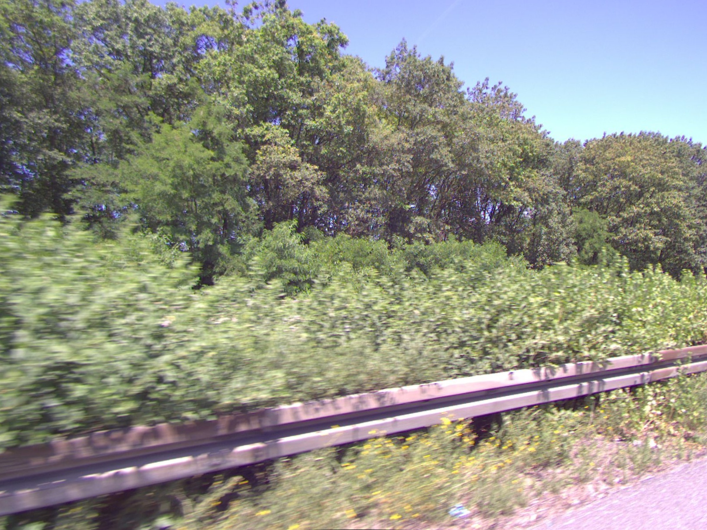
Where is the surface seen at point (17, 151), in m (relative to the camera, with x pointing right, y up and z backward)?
(-29.47, 9.57, -38.87)

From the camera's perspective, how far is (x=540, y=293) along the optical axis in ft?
13.5

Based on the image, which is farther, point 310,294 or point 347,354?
point 310,294

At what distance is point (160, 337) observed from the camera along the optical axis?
2.50 m

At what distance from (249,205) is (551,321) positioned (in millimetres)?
25584

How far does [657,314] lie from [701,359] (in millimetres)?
957

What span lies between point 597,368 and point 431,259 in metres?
29.5

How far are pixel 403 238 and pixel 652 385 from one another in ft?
97.7

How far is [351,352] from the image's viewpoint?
300 centimetres

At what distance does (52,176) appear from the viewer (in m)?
36.8

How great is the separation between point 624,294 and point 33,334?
521cm

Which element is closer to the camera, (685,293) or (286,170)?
(685,293)

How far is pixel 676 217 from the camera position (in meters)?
52.4

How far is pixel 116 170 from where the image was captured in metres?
30.4

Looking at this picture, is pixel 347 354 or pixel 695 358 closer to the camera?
pixel 347 354

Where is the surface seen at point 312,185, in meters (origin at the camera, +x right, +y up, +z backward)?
(-3.18, 6.00, -34.14)

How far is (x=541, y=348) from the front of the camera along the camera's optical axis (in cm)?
355

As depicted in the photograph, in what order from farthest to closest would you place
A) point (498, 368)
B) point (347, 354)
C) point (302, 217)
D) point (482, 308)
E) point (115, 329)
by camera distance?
point (302, 217)
point (482, 308)
point (498, 368)
point (347, 354)
point (115, 329)

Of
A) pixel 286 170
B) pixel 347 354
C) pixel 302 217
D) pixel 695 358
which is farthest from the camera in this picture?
pixel 302 217

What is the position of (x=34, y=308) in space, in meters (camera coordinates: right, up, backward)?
(-1.59, -0.21, -2.19)

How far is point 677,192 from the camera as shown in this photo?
54.1 m

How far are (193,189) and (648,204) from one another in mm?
48716

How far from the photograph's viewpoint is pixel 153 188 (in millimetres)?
23312
